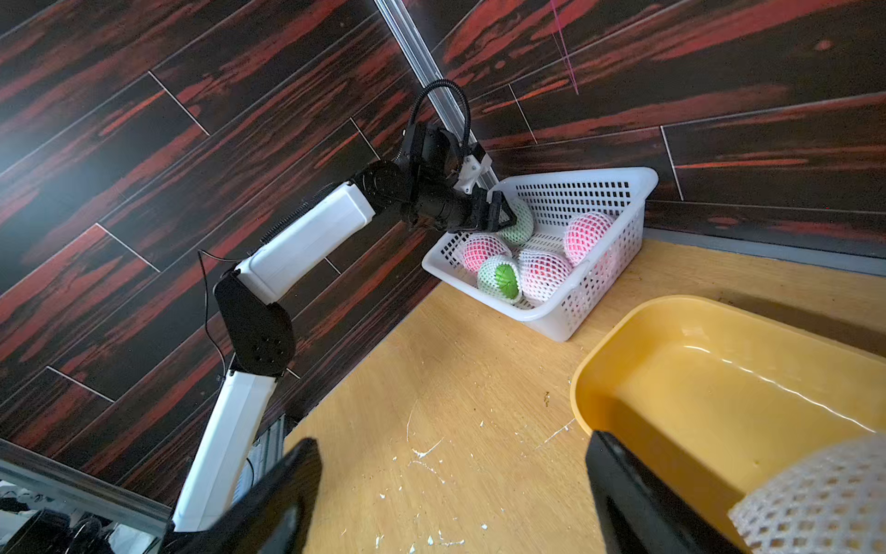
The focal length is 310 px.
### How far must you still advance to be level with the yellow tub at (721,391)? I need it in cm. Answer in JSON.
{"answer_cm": 15.0}

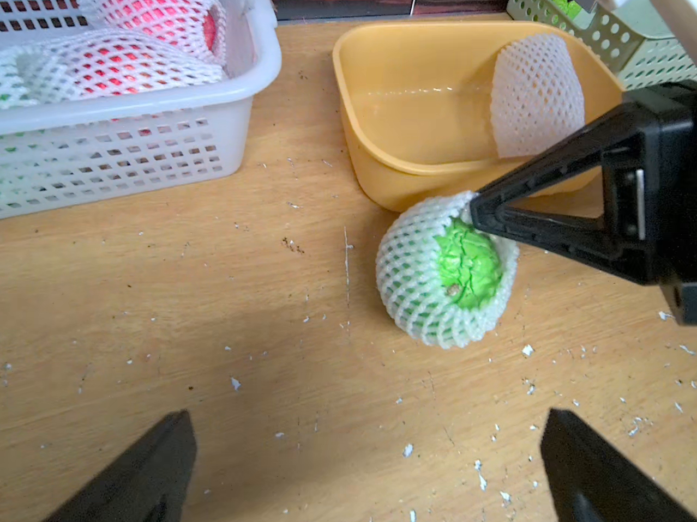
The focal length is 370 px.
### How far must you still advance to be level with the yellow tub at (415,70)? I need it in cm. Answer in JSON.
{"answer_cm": 31.1}

